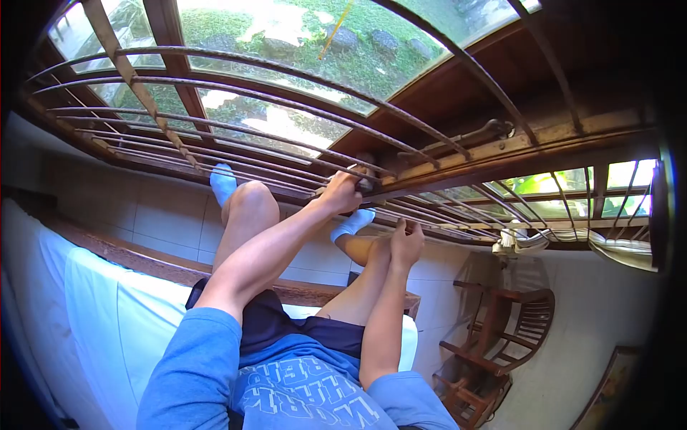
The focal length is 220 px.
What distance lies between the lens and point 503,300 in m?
1.201

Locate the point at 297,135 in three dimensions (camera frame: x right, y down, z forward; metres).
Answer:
(-0.286, -0.697, 1.774)

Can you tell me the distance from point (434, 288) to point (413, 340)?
1047 millimetres

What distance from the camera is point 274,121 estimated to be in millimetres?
1760

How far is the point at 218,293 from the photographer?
258 millimetres

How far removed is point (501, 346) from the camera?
46.93 inches

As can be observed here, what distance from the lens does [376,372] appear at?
343mm

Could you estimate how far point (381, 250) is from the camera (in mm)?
512

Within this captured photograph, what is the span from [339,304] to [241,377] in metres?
0.290

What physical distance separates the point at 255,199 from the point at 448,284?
1.698 metres

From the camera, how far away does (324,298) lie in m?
0.590

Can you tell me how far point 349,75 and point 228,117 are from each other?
1.289 m

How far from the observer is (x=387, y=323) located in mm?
395

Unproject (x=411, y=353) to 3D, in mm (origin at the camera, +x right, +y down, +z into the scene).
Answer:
(267, 458, 595)

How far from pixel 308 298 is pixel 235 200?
13.54 inches

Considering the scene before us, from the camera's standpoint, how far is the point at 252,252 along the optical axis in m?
0.316

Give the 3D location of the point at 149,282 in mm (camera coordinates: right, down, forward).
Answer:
(-468, 170, 402)
